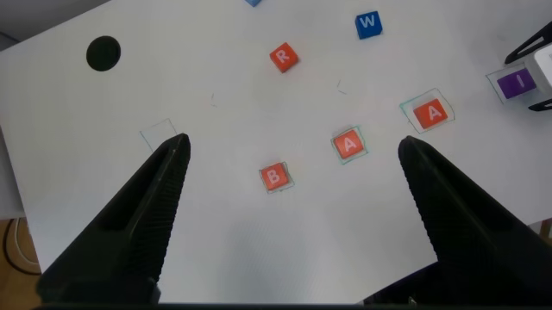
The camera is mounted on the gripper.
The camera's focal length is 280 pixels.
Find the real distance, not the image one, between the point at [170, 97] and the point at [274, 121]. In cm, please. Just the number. 16.4
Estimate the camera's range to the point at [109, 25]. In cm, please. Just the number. 44.4
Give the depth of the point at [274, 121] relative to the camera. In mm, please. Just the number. 401
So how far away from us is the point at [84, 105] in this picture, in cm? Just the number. 43.4
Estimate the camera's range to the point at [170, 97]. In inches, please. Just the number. 16.6
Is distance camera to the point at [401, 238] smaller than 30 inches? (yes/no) Yes.
